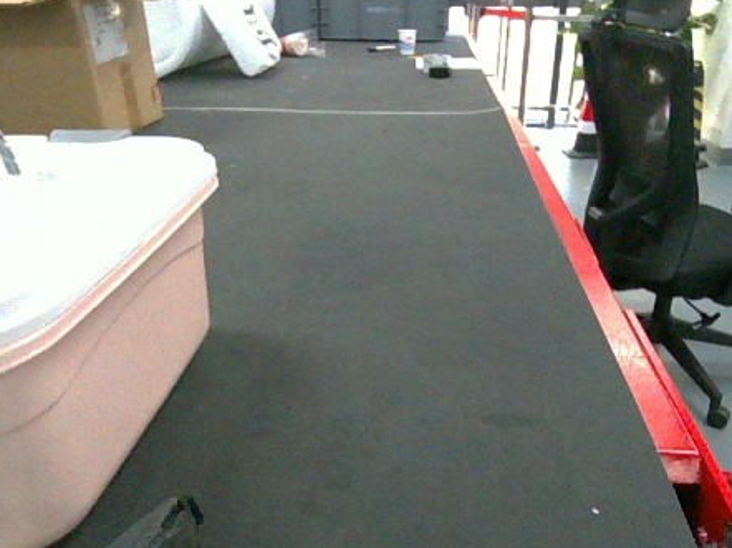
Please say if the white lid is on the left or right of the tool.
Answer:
left
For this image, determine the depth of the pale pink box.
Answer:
298 millimeters
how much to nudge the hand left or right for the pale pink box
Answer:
left by 176 millimeters
